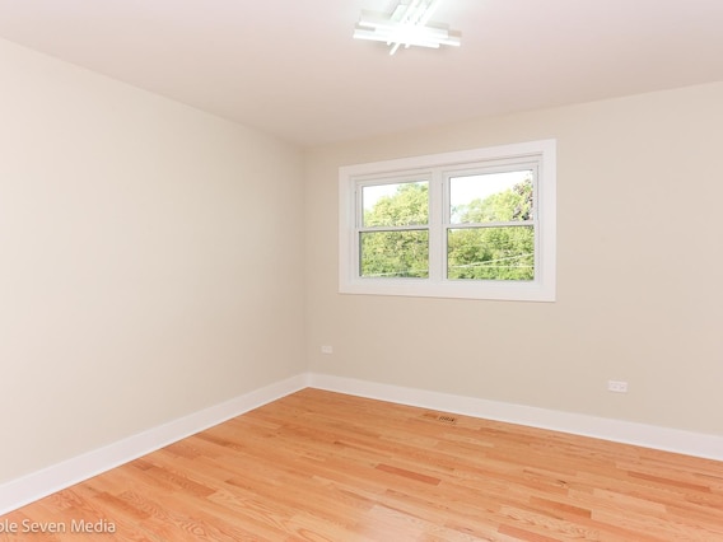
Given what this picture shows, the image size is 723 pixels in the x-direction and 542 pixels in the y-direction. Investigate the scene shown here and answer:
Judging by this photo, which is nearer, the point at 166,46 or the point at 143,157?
the point at 166,46

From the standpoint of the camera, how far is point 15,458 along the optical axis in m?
2.32

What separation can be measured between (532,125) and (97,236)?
3.26 metres

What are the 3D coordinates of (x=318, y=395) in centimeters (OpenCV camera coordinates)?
(-42, 123, 430)

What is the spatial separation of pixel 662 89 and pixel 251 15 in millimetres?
2780

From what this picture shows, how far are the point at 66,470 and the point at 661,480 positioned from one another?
3532mm

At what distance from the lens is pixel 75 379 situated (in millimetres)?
2602

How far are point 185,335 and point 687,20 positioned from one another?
3.61m

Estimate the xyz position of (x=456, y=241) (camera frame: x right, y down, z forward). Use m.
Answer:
(0.86, -0.27, 3.93)

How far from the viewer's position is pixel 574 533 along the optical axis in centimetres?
210

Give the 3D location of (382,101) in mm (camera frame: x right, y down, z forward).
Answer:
(155, -1261, 3221)

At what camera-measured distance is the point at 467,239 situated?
3.88 metres

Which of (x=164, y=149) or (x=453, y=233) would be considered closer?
(x=164, y=149)

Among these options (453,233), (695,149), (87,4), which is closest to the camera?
(87,4)

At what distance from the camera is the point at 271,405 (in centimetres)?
399

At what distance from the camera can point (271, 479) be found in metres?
2.62

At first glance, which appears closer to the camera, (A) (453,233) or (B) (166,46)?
(B) (166,46)

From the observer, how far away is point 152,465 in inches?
110

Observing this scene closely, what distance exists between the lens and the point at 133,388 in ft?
9.62

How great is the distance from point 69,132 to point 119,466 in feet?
6.88

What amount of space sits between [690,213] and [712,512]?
186 cm

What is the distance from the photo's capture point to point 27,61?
93.8 inches

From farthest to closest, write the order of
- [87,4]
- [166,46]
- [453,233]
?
[453,233] → [166,46] → [87,4]
